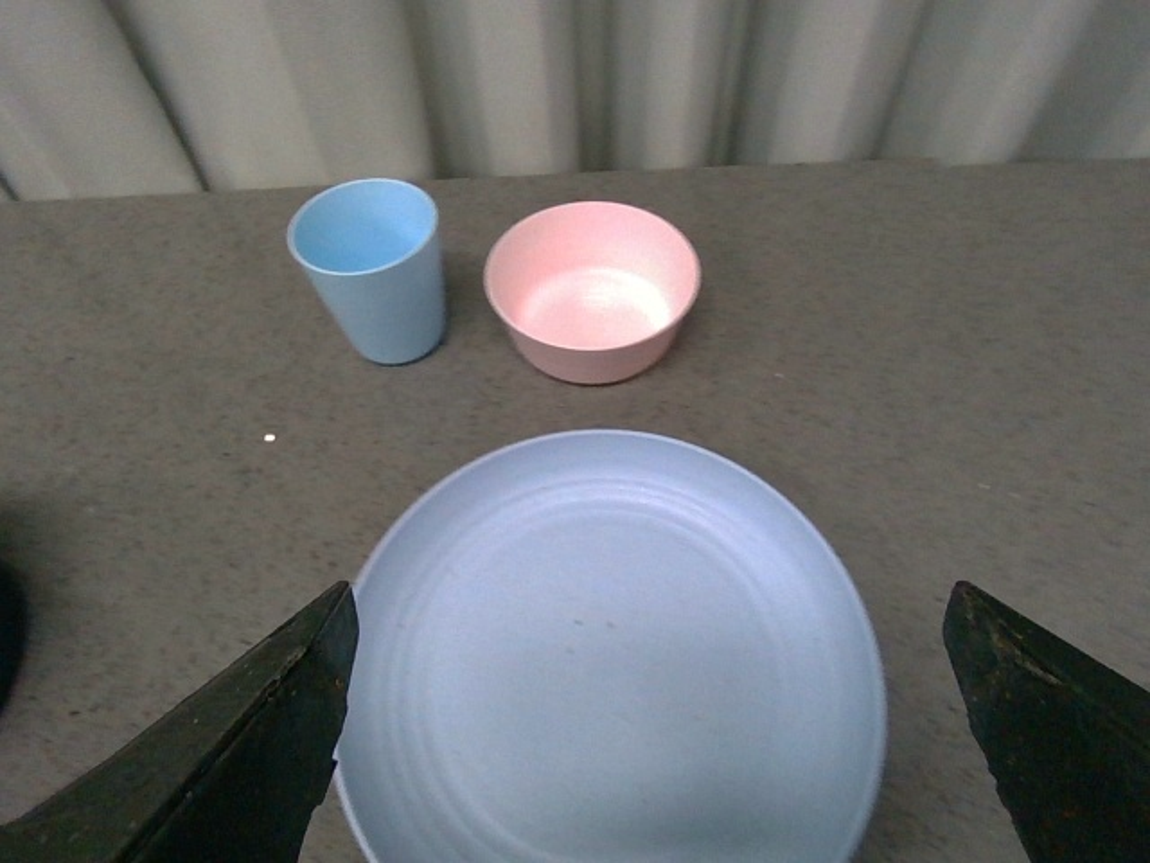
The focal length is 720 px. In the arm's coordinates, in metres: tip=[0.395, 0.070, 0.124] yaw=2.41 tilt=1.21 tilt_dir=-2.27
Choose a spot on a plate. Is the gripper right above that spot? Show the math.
Plate: at (617, 657)
Going straight down, the gripper lands at: (632, 859)
Error right in the image ≈ -0.004 m
Error up in the image ≈ 0.077 m
Image right, in the arm's axes = (cos(yaw), sin(yaw)) = (cos(2.41), sin(2.41)) = (-0.744, 0.668)
Image up, in the arm's axes = (-sin(yaw), cos(yaw)) = (-0.668, -0.744)
Move = error right · image right + error up · image up = -0.004 · (-0.744, 0.668) + 0.077 · (-0.668, -0.744) = (-0.048, -0.060) m
Target = tip + move = (0.395, 0.070) + (-0.048, -0.060) = (0.347, 0.010) m
Distance to move = √((-0.048)² + (-0.060)²) = 0.077 m
Lined up (within 0.02 m)? 0.077 ≥ 0.02, so no
